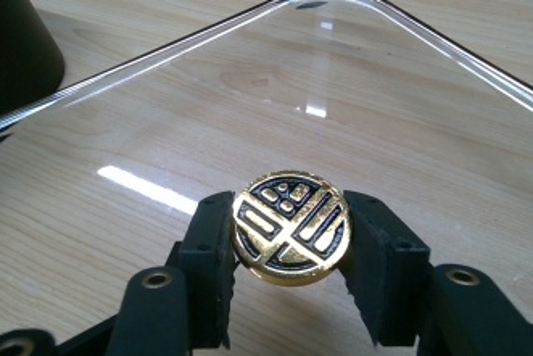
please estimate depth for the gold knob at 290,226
Around 9.0 cm.

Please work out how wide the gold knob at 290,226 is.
2.9 cm wide.

